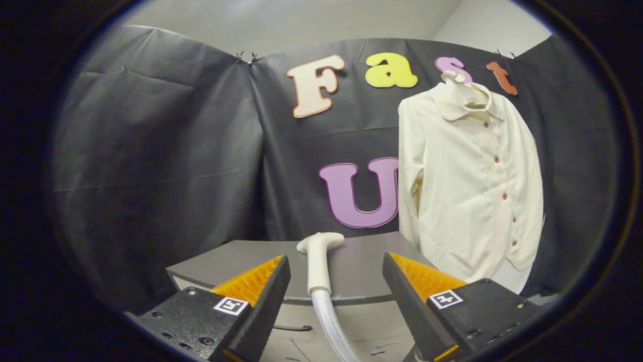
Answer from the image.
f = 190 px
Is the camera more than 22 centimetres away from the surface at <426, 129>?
Yes
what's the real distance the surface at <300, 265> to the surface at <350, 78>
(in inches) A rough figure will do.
~31 inches
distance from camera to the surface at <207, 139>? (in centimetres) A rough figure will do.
~58 centimetres
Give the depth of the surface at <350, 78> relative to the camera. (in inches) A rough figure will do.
~28 inches
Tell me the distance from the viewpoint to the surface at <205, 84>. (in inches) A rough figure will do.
~22 inches
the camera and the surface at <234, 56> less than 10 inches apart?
No
